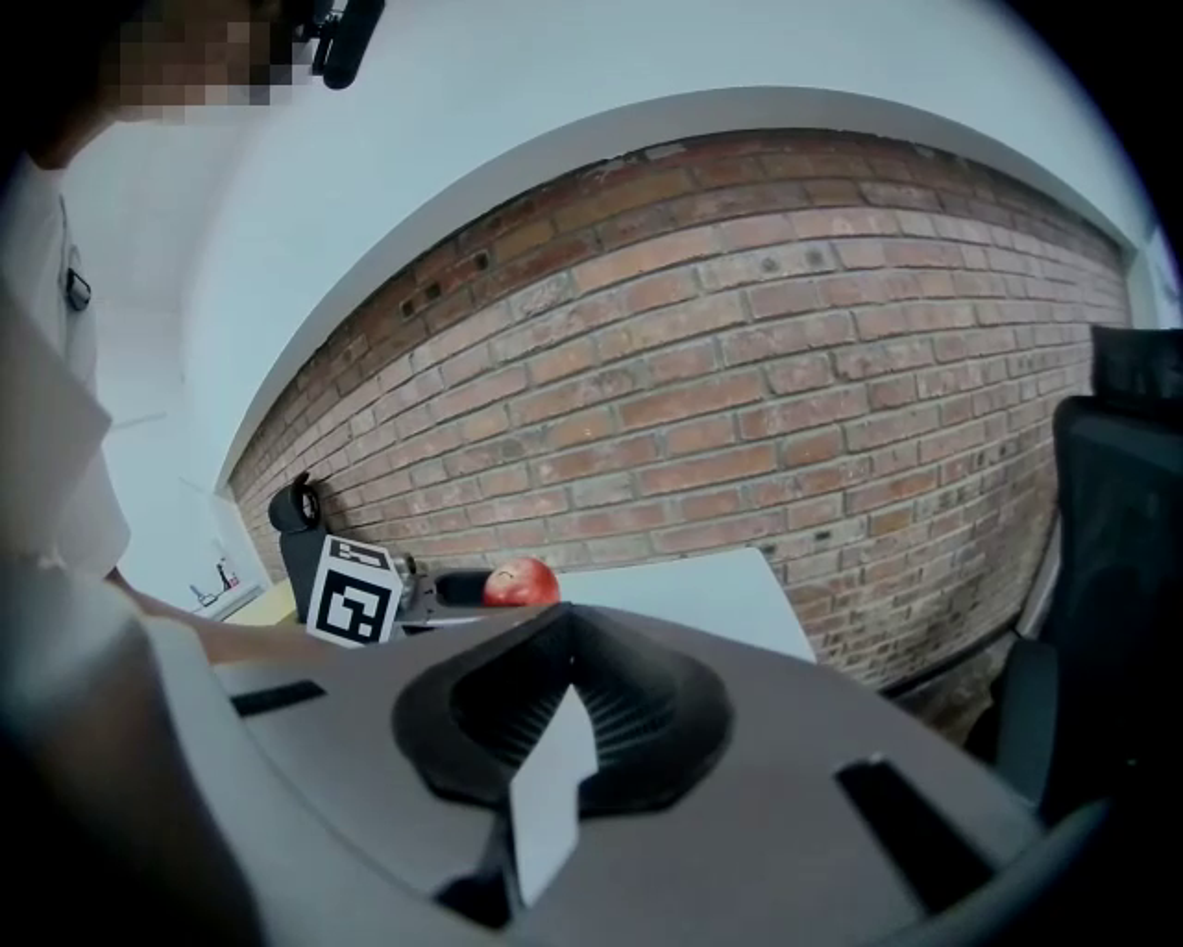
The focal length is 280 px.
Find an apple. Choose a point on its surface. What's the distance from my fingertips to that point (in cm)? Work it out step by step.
Where the fingertips would meet: pixel (569, 604), depth ≈ 10.7 cm
Apple: pixel (524, 579), depth ≈ 26.2 cm
Forward = object depth - fingertip depth = 26.2 - 10.7 = 15.5 cm
Right of the fingertips ≈ -5.4 cm
Down from the fingertips ≈ 5.2 cm
Distance = sqrt(forward^2 + right^2 + down^2) = sqrt(15.5^2 + (-5.4)^2 + 5.2^2) = 17.2 cm
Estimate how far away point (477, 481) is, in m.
0.54
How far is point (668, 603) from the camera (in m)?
0.39
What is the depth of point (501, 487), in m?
0.53
